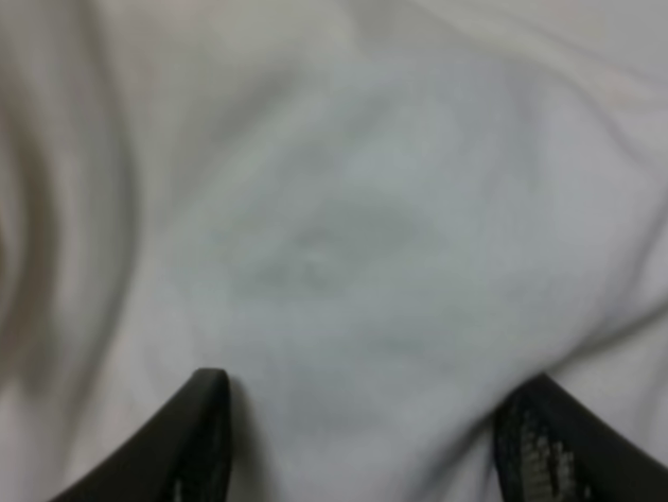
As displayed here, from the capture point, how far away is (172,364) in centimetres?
14.1

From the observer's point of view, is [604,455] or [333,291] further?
[333,291]

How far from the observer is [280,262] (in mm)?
138

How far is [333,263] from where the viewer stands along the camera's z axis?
0.451 feet

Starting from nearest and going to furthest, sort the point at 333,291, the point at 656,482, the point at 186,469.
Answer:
the point at 656,482
the point at 186,469
the point at 333,291

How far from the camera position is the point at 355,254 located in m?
0.138

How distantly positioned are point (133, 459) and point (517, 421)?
7.1cm

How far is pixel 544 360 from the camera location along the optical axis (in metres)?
0.134

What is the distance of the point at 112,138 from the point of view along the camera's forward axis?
0.470 feet

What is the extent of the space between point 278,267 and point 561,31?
0.286ft

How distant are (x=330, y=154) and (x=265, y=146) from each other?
0.56 inches

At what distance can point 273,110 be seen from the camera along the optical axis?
13.9 centimetres

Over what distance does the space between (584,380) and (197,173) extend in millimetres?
94

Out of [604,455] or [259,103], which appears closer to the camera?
[604,455]

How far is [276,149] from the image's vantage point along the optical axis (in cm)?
13.8

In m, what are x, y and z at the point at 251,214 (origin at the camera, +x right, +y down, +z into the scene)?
(-0.018, -0.008, 0.139)

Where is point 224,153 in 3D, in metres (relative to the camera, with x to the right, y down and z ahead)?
(-0.024, -0.021, 0.139)

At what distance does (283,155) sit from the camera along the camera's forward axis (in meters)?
0.138

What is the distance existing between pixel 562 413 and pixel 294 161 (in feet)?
0.240

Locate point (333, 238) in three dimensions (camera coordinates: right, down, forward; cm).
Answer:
(0.0, -0.3, 13.8)

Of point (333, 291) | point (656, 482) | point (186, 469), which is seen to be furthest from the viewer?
point (333, 291)
